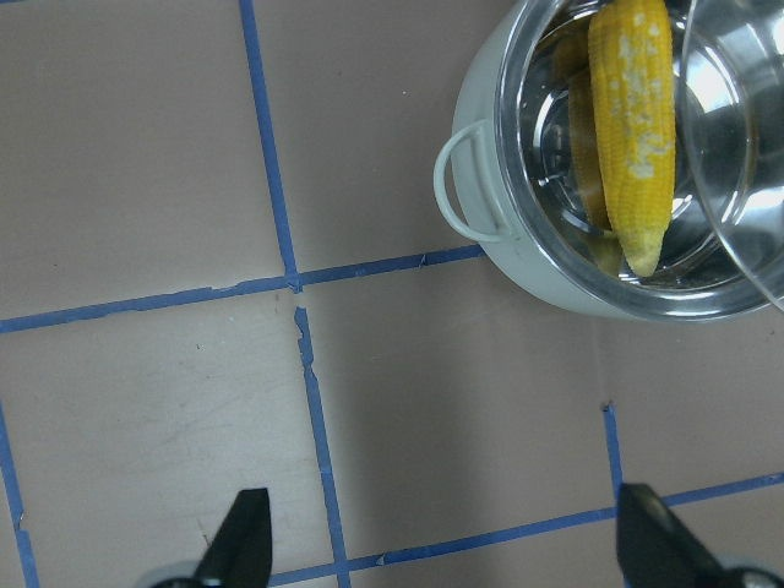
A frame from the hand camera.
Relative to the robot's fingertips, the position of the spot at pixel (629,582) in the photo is lower.
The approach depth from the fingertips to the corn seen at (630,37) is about 22.2 centimetres.
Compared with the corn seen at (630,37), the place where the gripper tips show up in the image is lower.
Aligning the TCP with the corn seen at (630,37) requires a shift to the right.
